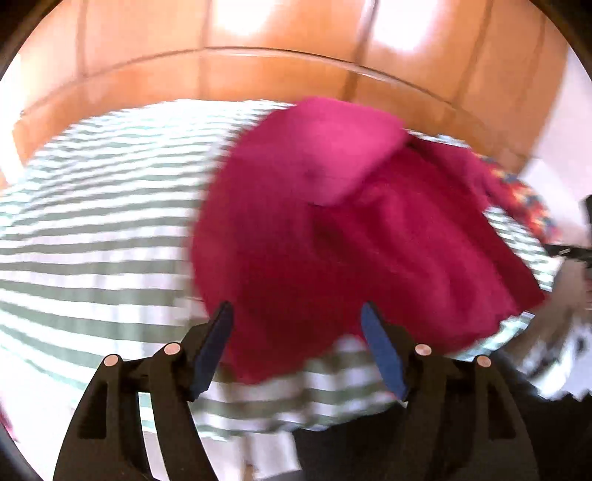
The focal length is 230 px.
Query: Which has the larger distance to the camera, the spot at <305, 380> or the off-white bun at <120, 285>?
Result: Not in view.
Query: Find the magenta long-sleeved shirt. Give the pixel, then the depth in m.
Result: <333, 229>, 0.23 m
